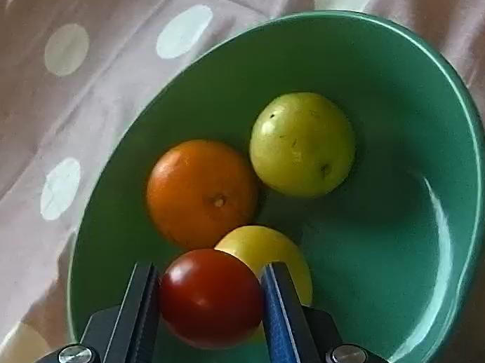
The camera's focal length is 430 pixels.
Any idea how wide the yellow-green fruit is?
54mm
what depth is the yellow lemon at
189mm
